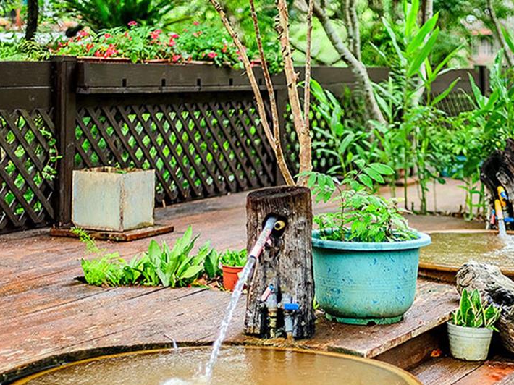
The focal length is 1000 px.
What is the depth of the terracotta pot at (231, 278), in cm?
436.7
